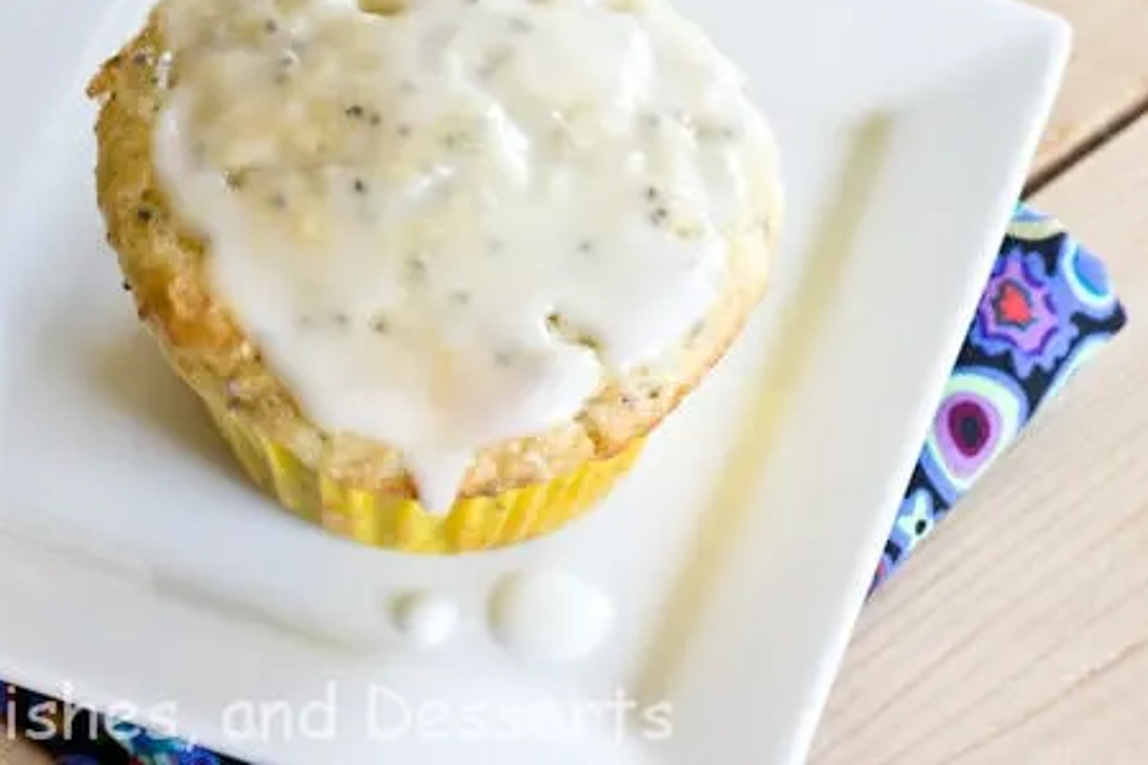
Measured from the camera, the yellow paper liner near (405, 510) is 0.404m away.
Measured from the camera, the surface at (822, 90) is 0.446m away.
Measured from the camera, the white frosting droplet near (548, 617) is 0.407m away.
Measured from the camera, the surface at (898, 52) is 0.443m away.
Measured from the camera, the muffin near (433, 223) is 0.388m away.
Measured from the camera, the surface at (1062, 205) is 0.448m away.
